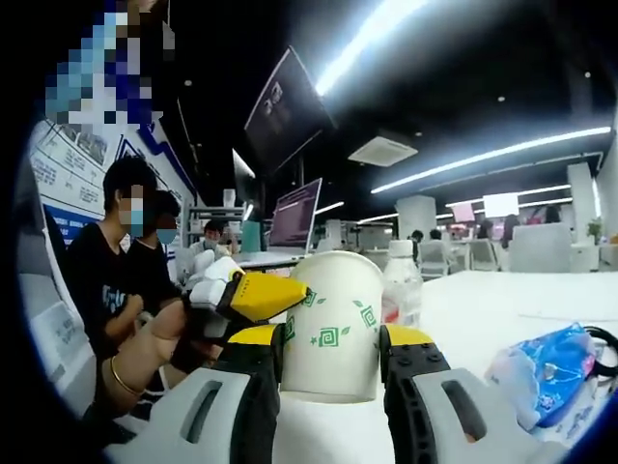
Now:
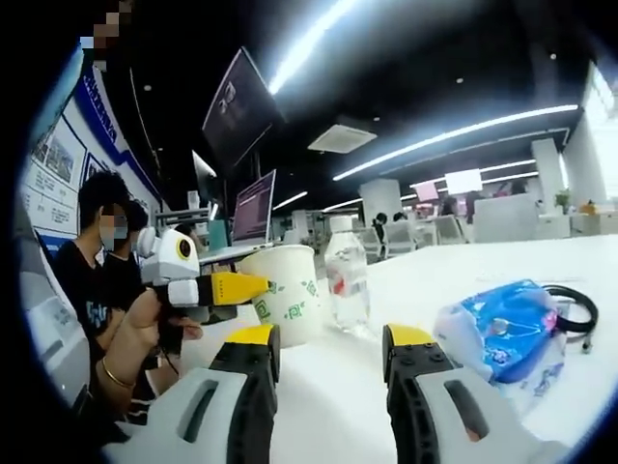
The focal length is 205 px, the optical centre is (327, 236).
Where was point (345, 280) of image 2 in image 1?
[400, 311]
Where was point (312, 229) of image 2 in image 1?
[344, 240]
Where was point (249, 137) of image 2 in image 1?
[295, 141]
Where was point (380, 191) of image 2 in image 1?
[417, 208]
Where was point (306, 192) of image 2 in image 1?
[343, 203]
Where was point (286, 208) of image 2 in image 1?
[321, 216]
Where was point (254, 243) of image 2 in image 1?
[293, 252]
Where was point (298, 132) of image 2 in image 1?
[342, 141]
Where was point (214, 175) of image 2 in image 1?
[253, 176]
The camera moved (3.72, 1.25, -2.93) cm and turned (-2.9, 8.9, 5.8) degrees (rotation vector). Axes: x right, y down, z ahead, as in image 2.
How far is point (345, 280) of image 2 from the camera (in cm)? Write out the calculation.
In image 1: (400, 311)
Lens distortion: too large to triangulate
Depth by eye: about 27.5 cm
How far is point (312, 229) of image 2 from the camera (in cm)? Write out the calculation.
In image 1: (344, 240)
Lens distortion: small
Corrected for the turn = (344, 240) rotated by (2.9, -8.9, -5.8) degrees = (312, 229)
Disparity in x = 312 - 312 = 0 px, too small to triangulate
Depth by eye: about 541.9 cm
